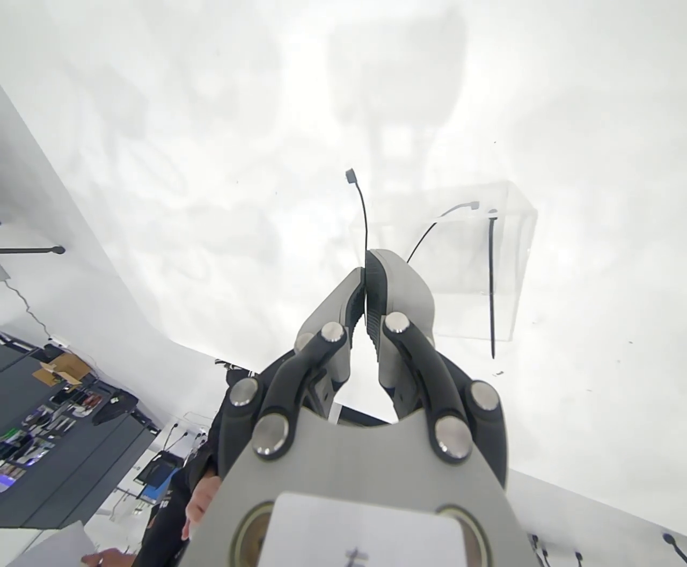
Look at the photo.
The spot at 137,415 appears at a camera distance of 3.79 m.
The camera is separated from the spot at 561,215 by 0.14 m.
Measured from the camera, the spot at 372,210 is 0.17 m away.
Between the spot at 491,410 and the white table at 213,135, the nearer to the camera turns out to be the spot at 491,410.
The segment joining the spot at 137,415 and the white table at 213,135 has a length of 5.60 m.
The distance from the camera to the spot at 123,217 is 0.25 m.
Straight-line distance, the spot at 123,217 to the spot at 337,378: 0.30 m.
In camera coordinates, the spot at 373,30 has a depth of 0.12 m.
